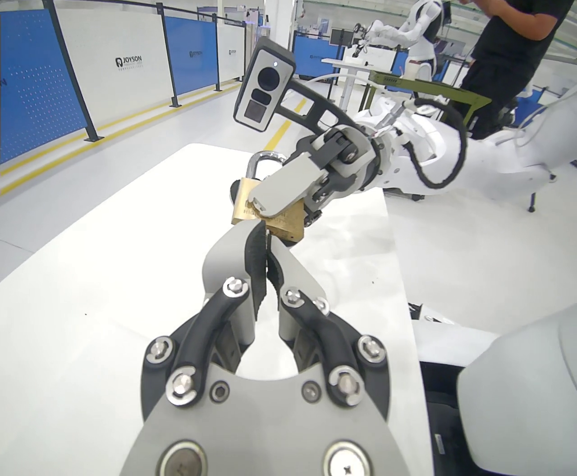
Question: How far from the camera would you say point (x=368, y=374) is?
a. 9 millimetres
b. 18 millimetres
c. 34 millimetres
d. 64 millimetres
Answer: d.

Question: Would you say point (x=298, y=5) lies more than 7000 millimetres from where the camera is?
a. Yes
b. No
Answer: b.

Question: Tell me the distance between the camera and point (x=212, y=49).
a. 12035 millimetres
b. 3333 millimetres
c. 1754 millimetres
d. 6333 millimetres
Answer: b.

Question: Point (x=479, y=312) and point (x=84, y=39): which one is nearer to the camera?
a. point (x=479, y=312)
b. point (x=84, y=39)
Answer: a.

Question: how far is it point (x=171, y=194) to point (x=368, y=374)
a. 1076 millimetres
b. 227 millimetres
c. 495 millimetres
Answer: c.

Question: Point (x=131, y=404) — depth?
a. 205 millimetres
b. 409 millimetres
Answer: a.

Question: what's the real distance point (x=298, y=5) to point (x=84, y=39)
a. 1848 millimetres
b. 2722 millimetres
c. 5907 millimetres
d. 4010 millimetres
Answer: d.

Question: I need to know if point (x=171, y=194) is closer than 900 millimetres to the camera.
a. No
b. Yes
Answer: b.

